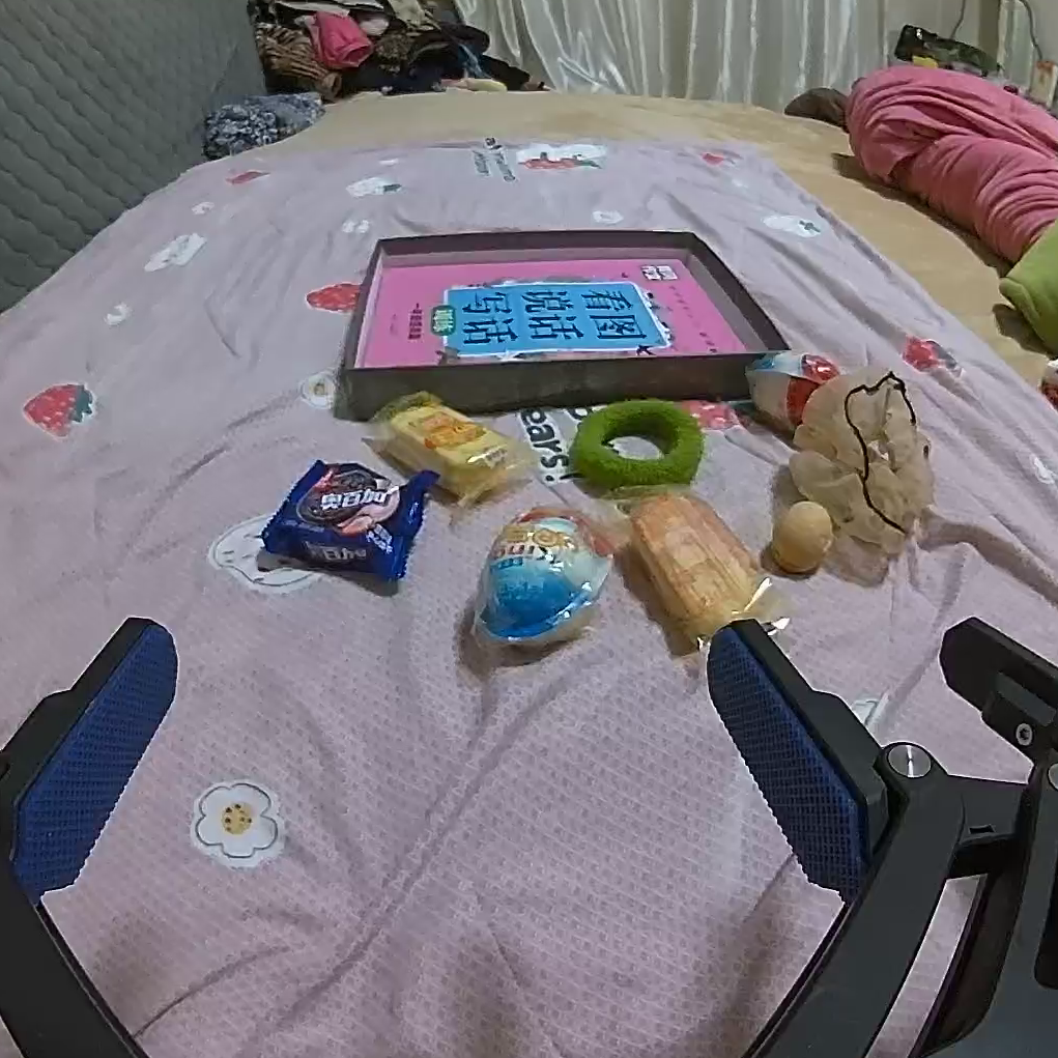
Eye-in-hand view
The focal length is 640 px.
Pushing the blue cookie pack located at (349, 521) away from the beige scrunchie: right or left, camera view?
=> left
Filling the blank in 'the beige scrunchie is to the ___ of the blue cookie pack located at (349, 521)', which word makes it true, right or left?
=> right
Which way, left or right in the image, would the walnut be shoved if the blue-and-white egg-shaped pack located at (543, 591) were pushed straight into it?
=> right
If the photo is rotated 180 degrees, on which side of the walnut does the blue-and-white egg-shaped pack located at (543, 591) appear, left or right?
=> right
